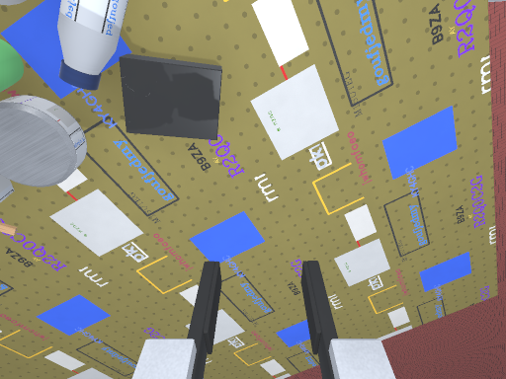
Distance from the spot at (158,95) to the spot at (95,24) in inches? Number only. 2.6
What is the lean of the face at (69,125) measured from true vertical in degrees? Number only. 0
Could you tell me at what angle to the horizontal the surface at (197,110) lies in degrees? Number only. 0
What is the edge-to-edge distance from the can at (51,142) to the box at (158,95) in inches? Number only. 2.0
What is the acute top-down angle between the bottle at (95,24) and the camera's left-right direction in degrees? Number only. 63
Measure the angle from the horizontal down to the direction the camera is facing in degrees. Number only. 58
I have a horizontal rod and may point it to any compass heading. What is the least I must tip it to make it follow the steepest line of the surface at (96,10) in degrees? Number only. 22
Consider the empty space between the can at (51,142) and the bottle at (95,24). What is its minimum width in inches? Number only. 1.4
